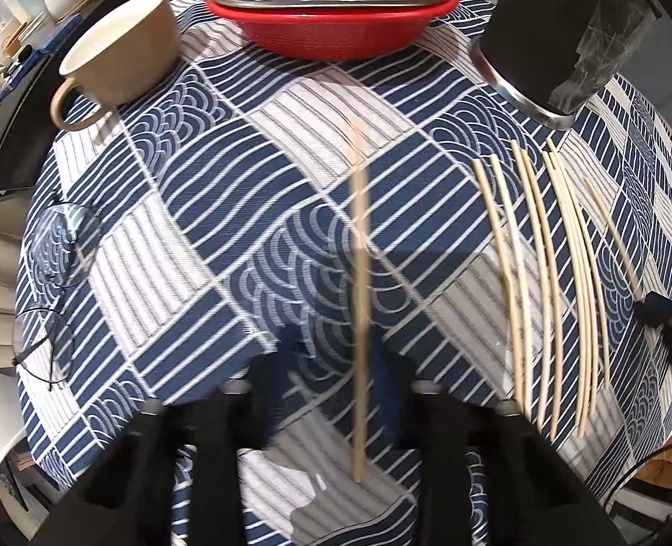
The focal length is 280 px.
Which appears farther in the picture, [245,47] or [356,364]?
[245,47]

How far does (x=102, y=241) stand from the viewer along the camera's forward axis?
0.433 ft

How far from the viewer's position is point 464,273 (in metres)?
0.134

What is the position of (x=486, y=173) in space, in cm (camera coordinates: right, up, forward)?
(9.1, 5.9, 14.5)

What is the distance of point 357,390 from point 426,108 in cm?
16.8

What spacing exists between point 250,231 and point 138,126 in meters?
0.132

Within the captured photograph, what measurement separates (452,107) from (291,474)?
236 mm

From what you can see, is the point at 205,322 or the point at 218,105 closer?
the point at 205,322

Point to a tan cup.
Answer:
[118,49]

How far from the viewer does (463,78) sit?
0.156 m

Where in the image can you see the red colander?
[333,35]

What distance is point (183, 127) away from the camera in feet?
0.475

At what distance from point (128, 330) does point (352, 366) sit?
0.406 ft

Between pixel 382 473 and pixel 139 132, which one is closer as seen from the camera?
pixel 382 473

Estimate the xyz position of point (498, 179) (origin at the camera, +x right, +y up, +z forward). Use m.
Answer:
(0.097, 0.055, 0.142)

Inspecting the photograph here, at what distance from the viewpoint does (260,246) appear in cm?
13.4

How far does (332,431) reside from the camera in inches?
4.73

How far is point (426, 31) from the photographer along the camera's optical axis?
0.165m

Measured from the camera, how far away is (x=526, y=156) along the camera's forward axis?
14.5 centimetres
